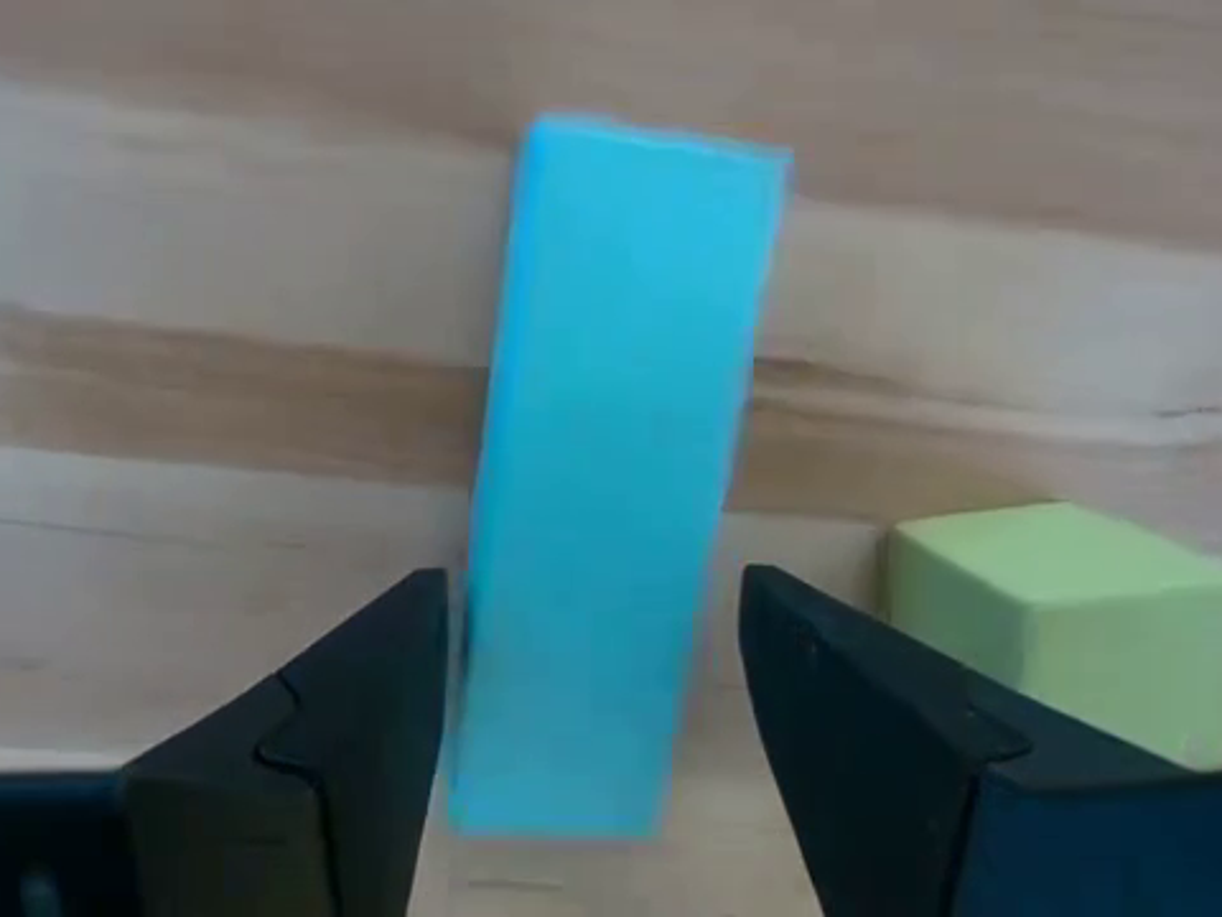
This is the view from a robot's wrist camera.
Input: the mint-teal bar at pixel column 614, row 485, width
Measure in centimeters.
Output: 3
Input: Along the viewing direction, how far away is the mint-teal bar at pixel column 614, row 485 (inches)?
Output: 4
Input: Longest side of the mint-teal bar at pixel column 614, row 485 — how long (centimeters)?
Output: 9
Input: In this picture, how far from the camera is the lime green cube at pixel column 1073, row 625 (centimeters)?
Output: 10
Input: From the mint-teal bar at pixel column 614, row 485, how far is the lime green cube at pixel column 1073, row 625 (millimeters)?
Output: 57
